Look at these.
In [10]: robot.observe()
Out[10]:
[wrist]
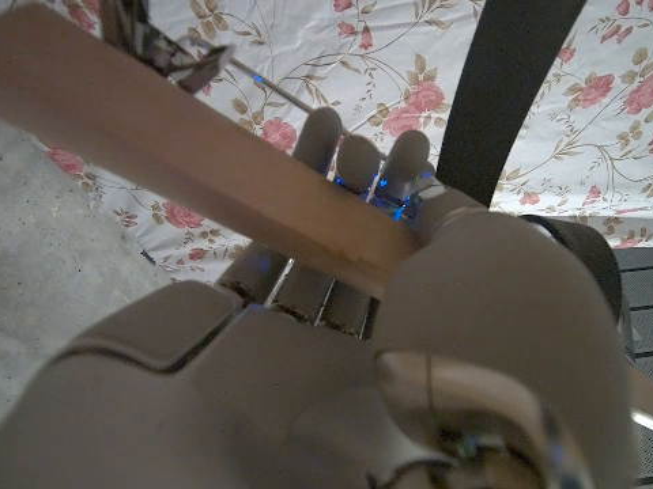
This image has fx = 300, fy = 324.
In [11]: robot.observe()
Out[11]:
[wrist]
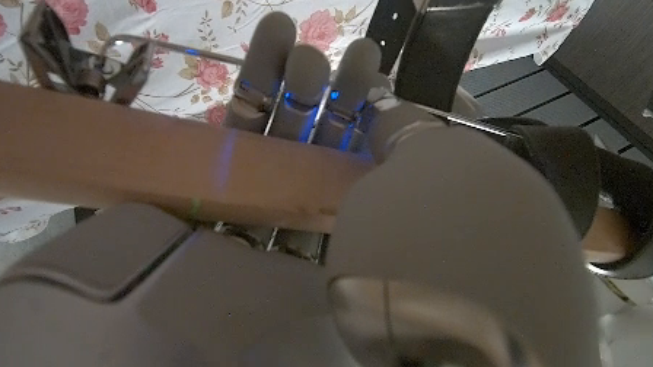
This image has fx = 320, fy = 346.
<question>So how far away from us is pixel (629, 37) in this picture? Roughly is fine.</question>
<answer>1739 mm</answer>
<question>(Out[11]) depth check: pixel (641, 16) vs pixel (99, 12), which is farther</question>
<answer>pixel (641, 16)</answer>
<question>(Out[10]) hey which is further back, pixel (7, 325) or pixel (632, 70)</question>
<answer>pixel (7, 325)</answer>
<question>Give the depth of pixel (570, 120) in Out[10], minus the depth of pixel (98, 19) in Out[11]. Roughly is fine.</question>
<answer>121 mm</answer>
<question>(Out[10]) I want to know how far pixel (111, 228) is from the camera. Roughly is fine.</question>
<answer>811 mm</answer>
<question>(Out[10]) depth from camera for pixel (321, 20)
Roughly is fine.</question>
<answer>396 mm</answer>
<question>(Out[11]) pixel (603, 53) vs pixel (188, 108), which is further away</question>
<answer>pixel (603, 53)</answer>
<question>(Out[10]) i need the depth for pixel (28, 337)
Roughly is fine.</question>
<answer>585 mm</answer>
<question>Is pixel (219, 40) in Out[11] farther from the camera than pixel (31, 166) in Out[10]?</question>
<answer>no</answer>
